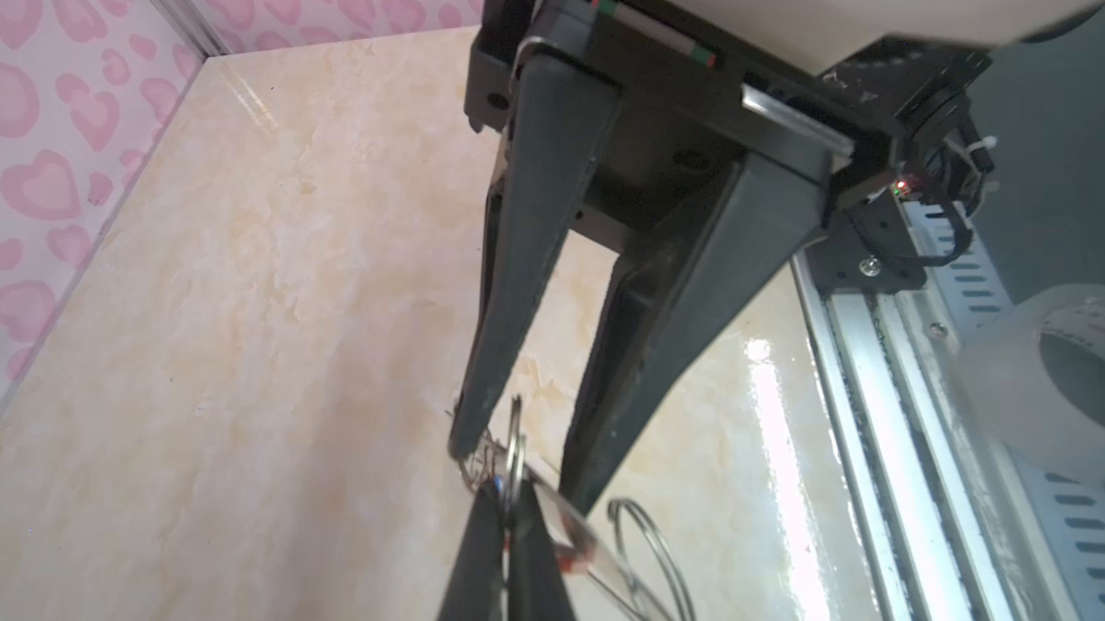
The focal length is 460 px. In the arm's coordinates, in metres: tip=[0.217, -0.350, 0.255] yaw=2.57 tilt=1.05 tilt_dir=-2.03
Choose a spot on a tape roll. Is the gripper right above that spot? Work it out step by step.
Tape roll: at (999, 373)
Spot straight below the gripper: (572, 542)
Gap right in the image ≈ 0.268 m
Gap up in the image ≈ 0.079 m
Image right, in the arm's axes = (cos(yaw), sin(yaw)) = (cos(2.57), sin(2.57)) = (-0.841, 0.541)
Image up, in the arm's axes = (-sin(yaw), cos(yaw)) = (-0.541, -0.841)
Move = gap right × image right + gap up × image up = 0.268 × (-0.841, 0.541) + 0.079 × (-0.541, -0.841) = (-0.268, 0.079) m
New position = tip + move = (0.217, -0.350) + (-0.268, 0.079) = (-0.051, -0.271) m
Length of the move = √((-0.268)² + 0.079²) = 0.279 m
Lined up (within 0.02 m)? 0.279 ≥ 0.02, so no
